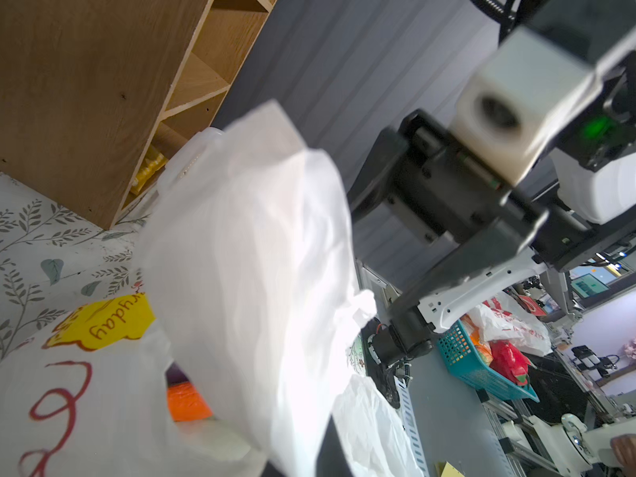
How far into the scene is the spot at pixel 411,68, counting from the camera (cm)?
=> approx. 57.7 centimeters
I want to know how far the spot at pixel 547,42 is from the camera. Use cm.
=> approx. 9.6 centimeters
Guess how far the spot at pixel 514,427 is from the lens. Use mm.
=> approx. 824 millimeters
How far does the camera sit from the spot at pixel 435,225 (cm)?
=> approx. 20.5 centimeters
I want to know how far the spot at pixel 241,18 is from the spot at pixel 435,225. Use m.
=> approx. 0.518 meters
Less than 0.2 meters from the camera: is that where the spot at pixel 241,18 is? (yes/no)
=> no
